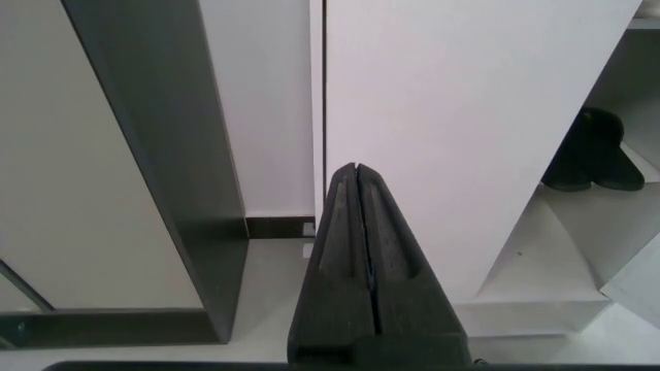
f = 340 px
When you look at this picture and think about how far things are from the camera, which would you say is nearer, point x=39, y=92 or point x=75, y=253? point x=39, y=92
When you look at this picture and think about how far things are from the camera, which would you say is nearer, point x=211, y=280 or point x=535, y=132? point x=535, y=132
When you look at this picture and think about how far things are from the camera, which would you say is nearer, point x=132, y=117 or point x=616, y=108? point x=132, y=117
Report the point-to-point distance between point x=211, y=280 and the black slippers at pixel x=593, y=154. 21.6 inches
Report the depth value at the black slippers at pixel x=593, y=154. 17.3 inches
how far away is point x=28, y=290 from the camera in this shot 17.7 inches
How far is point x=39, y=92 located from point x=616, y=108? 27.4 inches
